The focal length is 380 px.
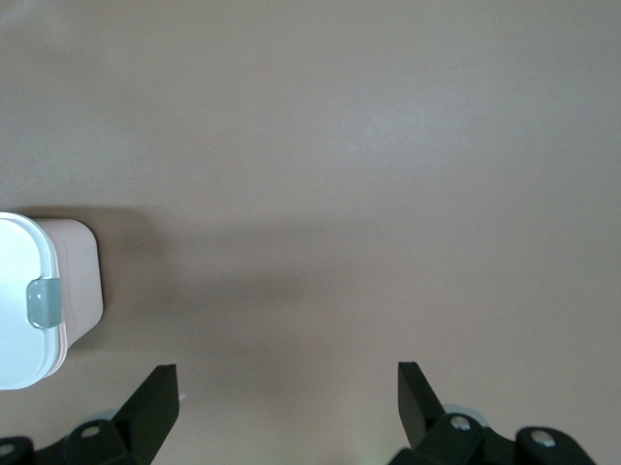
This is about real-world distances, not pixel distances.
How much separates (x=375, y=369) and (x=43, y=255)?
20.71 inches

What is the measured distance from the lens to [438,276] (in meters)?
0.61

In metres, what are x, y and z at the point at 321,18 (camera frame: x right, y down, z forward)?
(0.013, -0.320, 0.554)

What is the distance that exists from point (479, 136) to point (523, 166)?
8.2cm

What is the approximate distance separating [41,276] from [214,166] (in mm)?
282

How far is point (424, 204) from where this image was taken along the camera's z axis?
589mm

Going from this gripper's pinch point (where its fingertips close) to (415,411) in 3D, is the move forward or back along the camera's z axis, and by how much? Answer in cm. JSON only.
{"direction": "back", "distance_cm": 3.9}

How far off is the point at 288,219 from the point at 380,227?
0.15 meters

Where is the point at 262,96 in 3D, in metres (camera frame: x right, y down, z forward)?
(-0.078, -0.213, 0.578)

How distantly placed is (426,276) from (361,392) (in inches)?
9.19

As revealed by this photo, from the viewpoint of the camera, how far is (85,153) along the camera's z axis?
0.61m

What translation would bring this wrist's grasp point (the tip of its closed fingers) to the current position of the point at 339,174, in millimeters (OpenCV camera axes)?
(52, -153, 426)

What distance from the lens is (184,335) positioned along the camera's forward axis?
652 mm

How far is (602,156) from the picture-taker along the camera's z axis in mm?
560

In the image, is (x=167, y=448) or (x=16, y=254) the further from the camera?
(x=167, y=448)

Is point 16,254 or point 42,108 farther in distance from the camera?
point 42,108

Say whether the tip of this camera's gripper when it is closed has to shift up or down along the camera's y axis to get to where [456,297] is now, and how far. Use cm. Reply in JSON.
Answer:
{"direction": "down", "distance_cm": 4.5}

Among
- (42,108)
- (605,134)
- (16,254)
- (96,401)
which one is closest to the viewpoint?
(16,254)

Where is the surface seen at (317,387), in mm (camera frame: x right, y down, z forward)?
(9, 267, 653)

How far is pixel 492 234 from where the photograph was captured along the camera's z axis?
23.23 inches

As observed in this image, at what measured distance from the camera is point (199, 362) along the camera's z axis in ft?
2.16

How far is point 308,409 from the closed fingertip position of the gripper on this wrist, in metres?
0.56

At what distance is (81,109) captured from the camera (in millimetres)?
599

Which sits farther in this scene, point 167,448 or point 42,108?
point 167,448

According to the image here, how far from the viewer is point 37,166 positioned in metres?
0.62

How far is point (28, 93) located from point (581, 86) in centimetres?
85.4

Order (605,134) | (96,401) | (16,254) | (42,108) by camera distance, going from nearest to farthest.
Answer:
(16,254)
(605,134)
(42,108)
(96,401)
